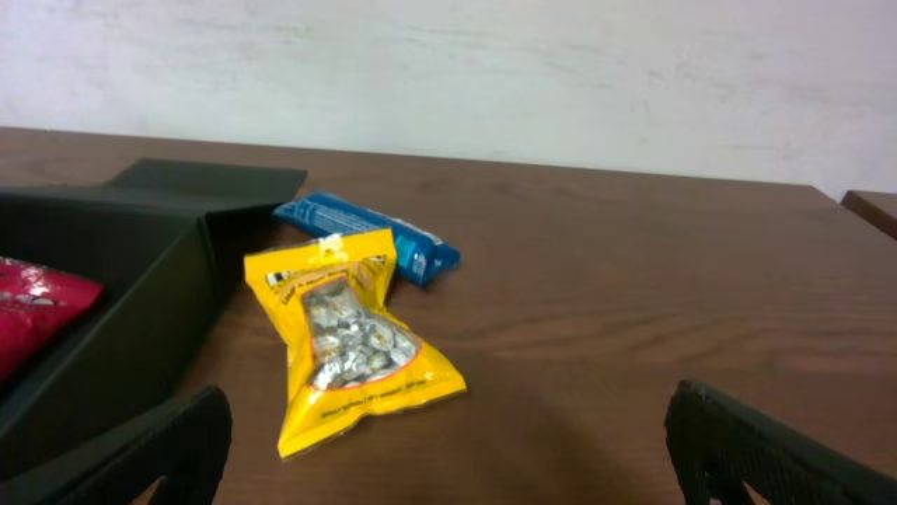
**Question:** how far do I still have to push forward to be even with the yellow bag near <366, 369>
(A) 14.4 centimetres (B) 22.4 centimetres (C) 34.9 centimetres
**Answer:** (A)

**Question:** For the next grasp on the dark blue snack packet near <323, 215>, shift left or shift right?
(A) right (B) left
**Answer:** (B)

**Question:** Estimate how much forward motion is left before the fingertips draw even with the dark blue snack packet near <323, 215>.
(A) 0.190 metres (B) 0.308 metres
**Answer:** (B)

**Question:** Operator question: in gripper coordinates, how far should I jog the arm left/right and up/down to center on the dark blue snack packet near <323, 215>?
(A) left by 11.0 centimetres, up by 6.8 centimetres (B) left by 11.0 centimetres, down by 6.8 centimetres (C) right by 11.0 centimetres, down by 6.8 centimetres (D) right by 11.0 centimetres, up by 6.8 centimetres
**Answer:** (B)

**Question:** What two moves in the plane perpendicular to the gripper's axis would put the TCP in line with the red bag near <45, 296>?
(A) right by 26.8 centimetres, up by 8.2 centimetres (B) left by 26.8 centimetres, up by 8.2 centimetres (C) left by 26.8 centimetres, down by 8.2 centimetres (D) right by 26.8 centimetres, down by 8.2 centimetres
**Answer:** (C)

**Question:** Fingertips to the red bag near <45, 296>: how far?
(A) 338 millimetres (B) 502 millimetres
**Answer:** (A)

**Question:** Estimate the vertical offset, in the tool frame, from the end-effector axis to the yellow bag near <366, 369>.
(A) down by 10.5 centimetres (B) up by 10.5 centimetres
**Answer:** (A)

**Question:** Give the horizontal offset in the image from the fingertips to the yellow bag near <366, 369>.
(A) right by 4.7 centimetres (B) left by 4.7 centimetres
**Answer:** (B)

